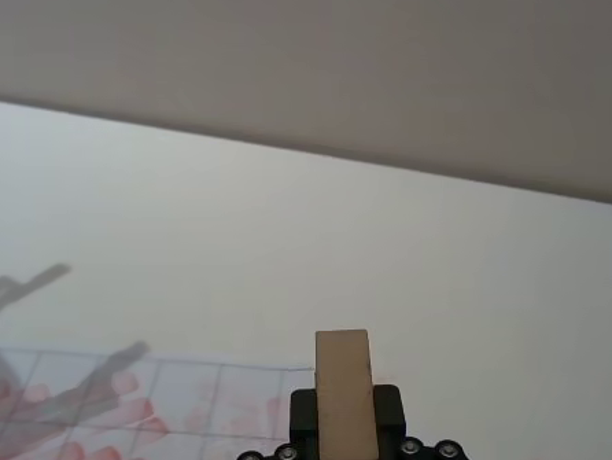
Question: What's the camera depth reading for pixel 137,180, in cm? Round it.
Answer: 39

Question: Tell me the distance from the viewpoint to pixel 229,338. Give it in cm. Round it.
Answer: 30

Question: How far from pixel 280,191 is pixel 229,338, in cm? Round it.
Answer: 12

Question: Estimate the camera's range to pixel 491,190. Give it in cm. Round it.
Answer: 39

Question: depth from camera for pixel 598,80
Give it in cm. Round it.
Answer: 36

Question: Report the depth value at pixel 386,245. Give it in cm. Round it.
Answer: 35

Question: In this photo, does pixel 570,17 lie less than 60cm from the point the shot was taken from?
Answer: yep

